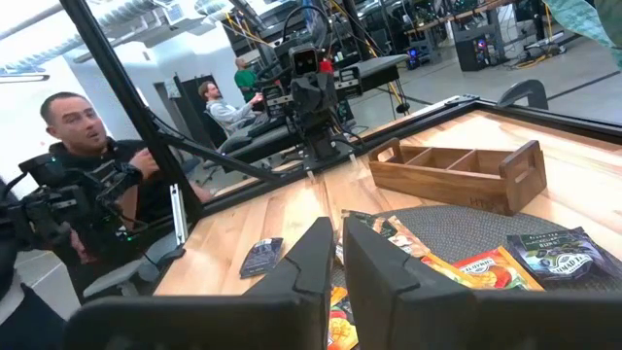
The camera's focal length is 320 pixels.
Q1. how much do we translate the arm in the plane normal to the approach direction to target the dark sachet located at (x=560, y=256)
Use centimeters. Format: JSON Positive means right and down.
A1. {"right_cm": 21.0, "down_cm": 10.5}

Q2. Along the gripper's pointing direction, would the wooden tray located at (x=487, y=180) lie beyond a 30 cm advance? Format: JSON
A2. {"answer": false}

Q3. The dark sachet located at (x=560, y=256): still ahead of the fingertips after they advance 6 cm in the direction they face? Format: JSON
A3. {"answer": true}

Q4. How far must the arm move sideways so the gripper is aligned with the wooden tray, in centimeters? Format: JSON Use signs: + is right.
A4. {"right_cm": 19.7}

